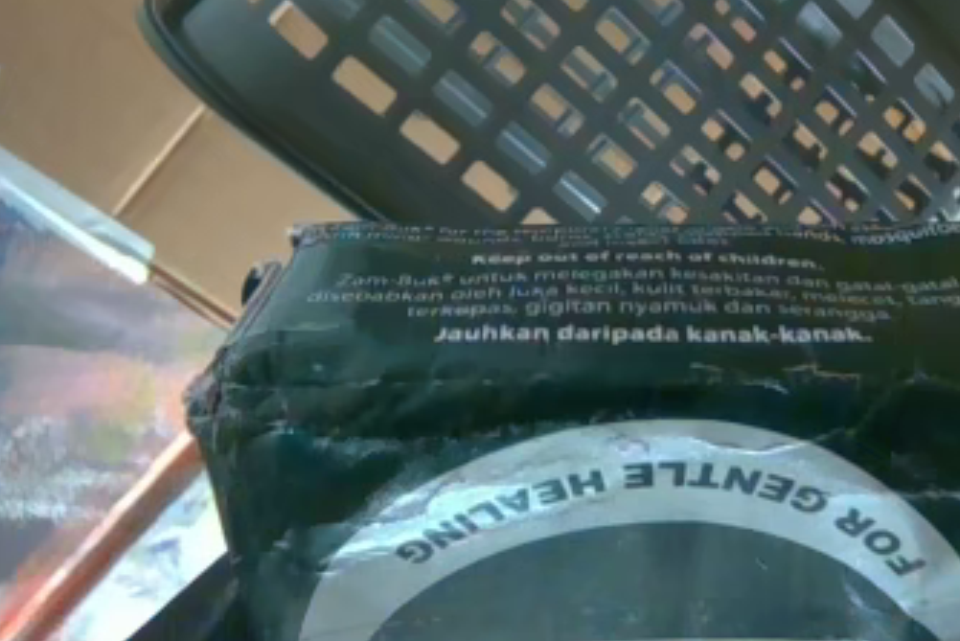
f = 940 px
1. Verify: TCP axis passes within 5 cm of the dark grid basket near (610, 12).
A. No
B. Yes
B
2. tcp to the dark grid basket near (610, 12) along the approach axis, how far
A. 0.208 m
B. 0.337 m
B
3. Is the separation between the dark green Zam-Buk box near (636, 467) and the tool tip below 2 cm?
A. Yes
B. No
B
